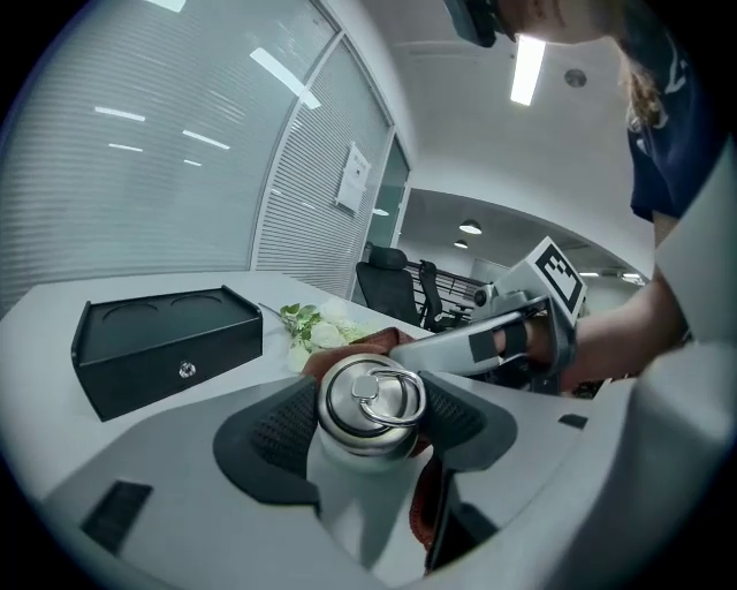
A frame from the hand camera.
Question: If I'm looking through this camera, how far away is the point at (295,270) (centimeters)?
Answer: 105.0 centimeters.

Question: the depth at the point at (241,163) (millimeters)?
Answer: 539 millimeters.

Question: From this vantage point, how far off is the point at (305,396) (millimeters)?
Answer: 70 millimeters.

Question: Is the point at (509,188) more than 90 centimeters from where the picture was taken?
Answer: Yes.

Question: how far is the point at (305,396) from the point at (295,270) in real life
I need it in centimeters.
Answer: 108.3 centimeters.

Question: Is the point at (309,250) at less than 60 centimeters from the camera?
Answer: No.

